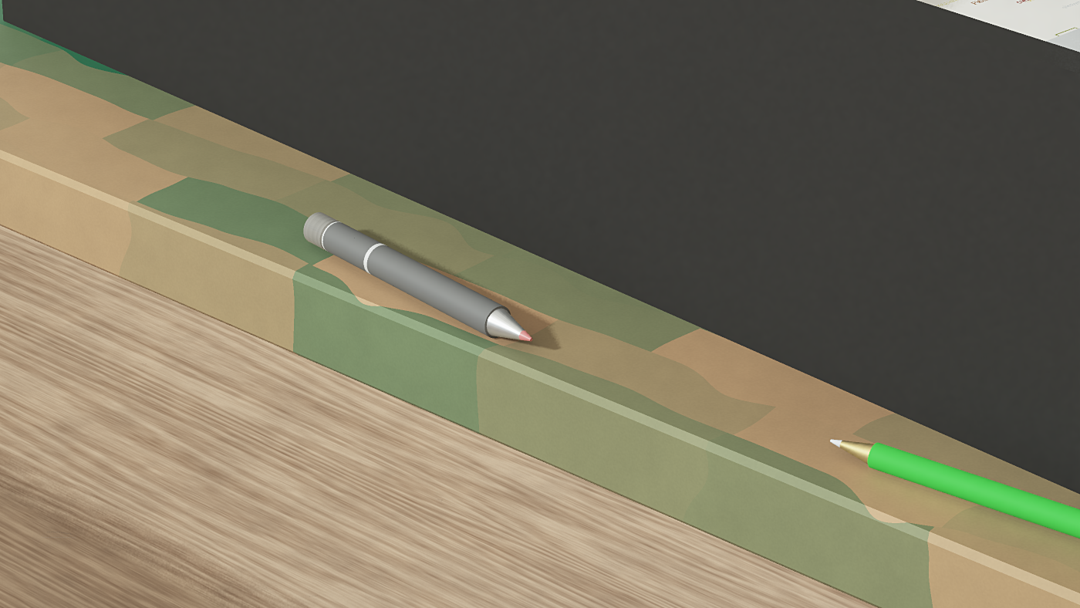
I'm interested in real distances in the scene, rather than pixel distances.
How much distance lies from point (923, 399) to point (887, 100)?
8.8cm

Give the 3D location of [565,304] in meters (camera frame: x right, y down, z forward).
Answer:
(0.008, 0.000, 0.903)

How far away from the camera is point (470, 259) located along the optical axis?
3.060 feet

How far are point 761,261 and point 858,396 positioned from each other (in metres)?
0.05

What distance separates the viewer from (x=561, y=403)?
2.807 ft

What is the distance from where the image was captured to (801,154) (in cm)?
83.6

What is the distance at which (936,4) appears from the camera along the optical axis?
43.30 inches

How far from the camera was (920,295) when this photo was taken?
2.684 feet

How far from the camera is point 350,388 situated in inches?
105.64

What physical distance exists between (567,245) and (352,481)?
5.308 ft

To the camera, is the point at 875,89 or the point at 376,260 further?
the point at 376,260

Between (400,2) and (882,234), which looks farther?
(400,2)

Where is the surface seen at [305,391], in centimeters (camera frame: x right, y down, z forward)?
(-21.7, 8.1, 267.7)

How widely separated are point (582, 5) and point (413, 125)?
0.10m

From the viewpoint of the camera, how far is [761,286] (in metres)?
0.86

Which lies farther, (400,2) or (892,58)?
(400,2)

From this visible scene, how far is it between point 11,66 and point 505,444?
310 mm

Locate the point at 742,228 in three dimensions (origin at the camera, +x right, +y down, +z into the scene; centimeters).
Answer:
(6.1, -2.3, 86.3)

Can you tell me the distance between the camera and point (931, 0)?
1.10 meters

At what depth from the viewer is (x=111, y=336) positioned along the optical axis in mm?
2777

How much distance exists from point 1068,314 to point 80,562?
1.71m
